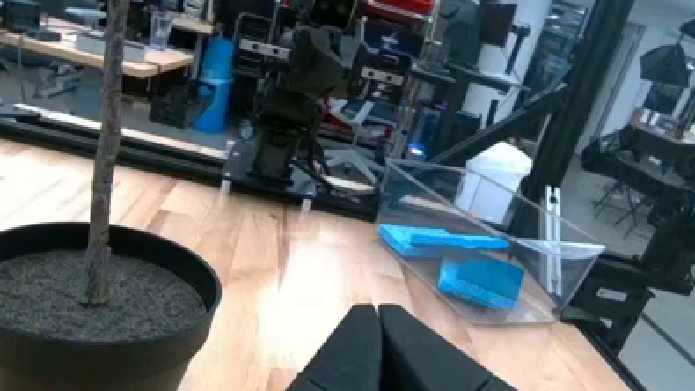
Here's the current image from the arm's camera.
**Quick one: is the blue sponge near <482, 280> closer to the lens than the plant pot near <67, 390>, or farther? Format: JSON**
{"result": "farther"}

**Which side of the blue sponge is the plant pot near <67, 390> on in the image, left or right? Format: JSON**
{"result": "left"}

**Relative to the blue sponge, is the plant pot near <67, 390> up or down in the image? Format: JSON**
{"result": "down"}

